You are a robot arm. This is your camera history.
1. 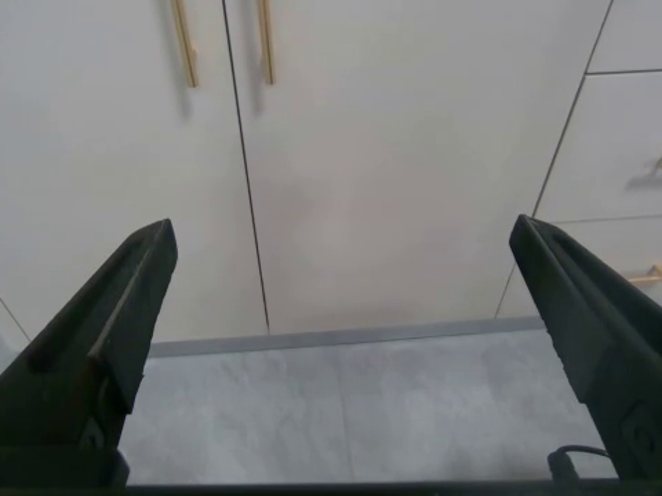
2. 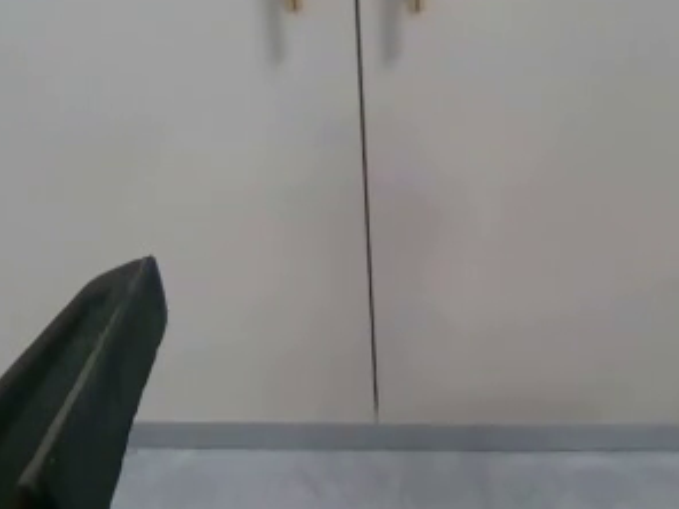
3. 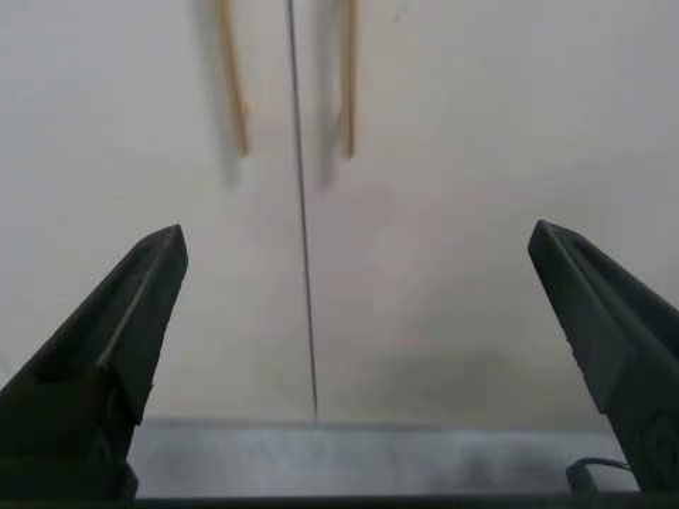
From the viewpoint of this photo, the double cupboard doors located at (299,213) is 407 mm away.
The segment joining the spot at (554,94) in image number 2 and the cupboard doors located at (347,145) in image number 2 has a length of 168 mm.
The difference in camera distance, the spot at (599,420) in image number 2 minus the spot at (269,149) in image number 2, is 192 mm.
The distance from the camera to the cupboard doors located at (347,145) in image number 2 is 611 mm.
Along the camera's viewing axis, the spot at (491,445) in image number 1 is 796 mm out.
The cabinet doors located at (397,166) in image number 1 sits 598 mm from the camera.
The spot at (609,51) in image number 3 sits 315 mm from the camera.
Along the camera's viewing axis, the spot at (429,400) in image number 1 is 853 mm out.
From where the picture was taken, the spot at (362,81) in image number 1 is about 512 mm away.
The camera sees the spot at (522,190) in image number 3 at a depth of 394 mm.
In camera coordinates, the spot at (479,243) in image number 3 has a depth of 436 mm.
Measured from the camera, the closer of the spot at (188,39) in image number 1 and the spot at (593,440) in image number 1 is the spot at (188,39) in image number 1.
